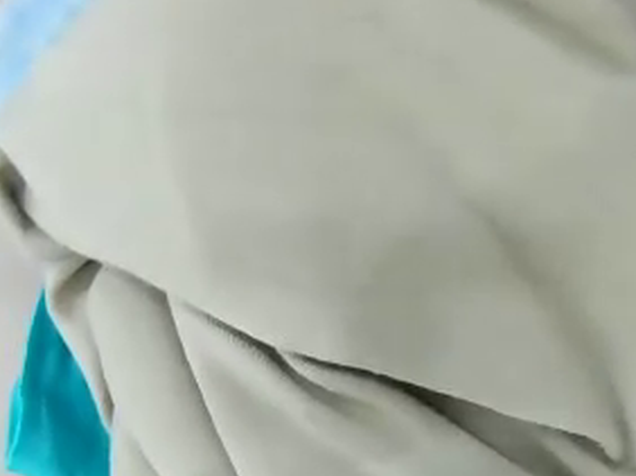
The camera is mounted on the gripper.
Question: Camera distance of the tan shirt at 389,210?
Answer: About 16.2 cm from the camera.

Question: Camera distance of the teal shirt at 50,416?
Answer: About 22.3 cm from the camera.

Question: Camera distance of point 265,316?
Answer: About 16.5 cm from the camera.

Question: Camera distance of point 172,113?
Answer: About 16.5 cm from the camera.

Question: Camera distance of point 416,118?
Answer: About 16.2 cm from the camera.

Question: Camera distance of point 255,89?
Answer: About 16.2 cm from the camera.

